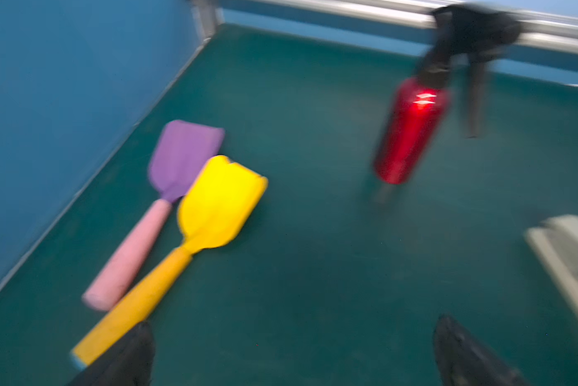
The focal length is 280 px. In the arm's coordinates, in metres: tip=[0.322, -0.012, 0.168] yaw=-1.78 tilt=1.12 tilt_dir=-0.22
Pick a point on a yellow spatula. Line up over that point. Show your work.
Yellow spatula: pixel (220, 196)
Spot straight below the gripper: (286, 370)
Error right in the picture ≈ -0.066 m
Error up in the picture ≈ 0.132 m
Picture right, in the arm's axes = (cos(yaw), sin(yaw)) = (cos(-1.78), sin(-1.78)) = (-0.208, -0.978)
Picture up, in the arm's axes = (-sin(yaw), cos(yaw)) = (0.978, -0.208)
Move = error right · picture right + error up · picture up = -0.066 · (-0.208, -0.978) + 0.132 · (0.978, -0.208) = (0.143, 0.037) m
Goal = tip + move = (0.322, -0.012) + (0.143, 0.037) = (0.465, 0.025) m
Length of the move = √(0.143² + 0.037²) = 0.148 m
Lined up to begin with (within 0.02 m)? 0.148 ≥ 0.02, so no
